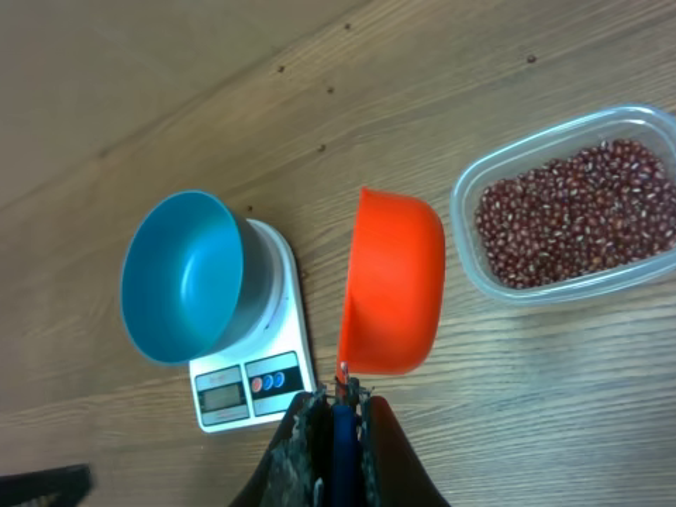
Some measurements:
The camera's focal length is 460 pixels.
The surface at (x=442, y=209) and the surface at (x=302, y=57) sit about two hundred seventy-four millimetres from each other.
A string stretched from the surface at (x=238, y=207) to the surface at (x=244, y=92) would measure one hundred fifty-seven millimetres.
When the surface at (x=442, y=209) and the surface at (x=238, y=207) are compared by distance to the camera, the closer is the surface at (x=442, y=209).
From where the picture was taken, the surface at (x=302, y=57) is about five hundred fifty-three millimetres away.
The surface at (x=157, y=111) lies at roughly six hundred sixty-two millimetres from the camera.
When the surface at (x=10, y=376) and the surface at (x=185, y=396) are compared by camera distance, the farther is the surface at (x=10, y=376).
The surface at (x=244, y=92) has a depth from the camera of five hundred ninety-four millimetres.
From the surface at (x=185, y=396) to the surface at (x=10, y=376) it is three hundred ninety-three millimetres.
